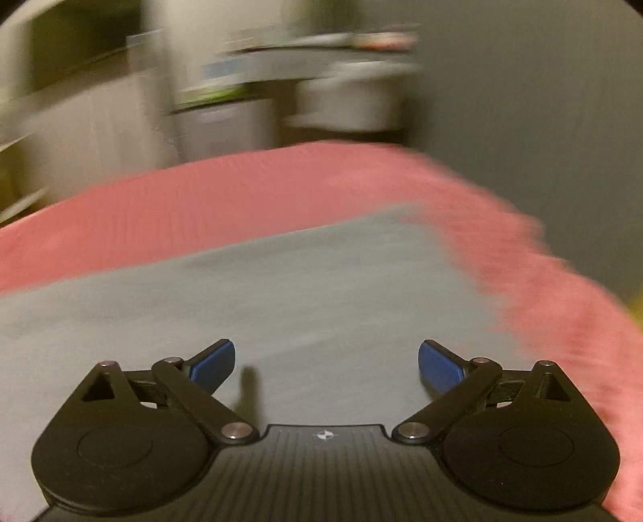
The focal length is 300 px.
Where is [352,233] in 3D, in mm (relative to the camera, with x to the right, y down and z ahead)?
(18, -33, 249)

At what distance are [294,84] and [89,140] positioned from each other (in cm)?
141.0

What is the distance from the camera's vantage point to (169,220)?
0.334 meters

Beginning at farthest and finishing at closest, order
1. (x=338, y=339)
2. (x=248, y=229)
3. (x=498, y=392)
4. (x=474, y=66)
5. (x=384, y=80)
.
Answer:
(x=384, y=80) > (x=474, y=66) > (x=248, y=229) > (x=338, y=339) > (x=498, y=392)

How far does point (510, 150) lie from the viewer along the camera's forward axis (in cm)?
89.1

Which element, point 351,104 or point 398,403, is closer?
point 398,403

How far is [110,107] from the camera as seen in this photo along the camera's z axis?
1.304m

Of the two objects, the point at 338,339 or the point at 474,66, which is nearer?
the point at 338,339

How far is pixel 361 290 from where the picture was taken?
7.82 inches

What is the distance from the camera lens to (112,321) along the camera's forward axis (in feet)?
0.565

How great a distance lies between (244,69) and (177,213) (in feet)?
4.111

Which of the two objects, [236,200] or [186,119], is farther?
[186,119]

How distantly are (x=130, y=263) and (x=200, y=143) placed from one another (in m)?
1.284

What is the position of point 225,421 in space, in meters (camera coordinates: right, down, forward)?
(-0.024, 0.034, 0.060)

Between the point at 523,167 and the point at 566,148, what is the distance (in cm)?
20.2

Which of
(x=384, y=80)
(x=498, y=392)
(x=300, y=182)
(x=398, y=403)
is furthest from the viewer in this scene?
(x=384, y=80)

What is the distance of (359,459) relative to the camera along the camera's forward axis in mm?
50

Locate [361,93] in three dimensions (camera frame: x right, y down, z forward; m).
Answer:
(0.131, -0.775, 1.129)

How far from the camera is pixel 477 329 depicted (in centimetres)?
17.4

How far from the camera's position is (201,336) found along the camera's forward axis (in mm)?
170

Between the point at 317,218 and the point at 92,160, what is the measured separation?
206.3 cm

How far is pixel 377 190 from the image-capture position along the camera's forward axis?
0.380 metres

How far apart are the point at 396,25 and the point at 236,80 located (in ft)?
3.182
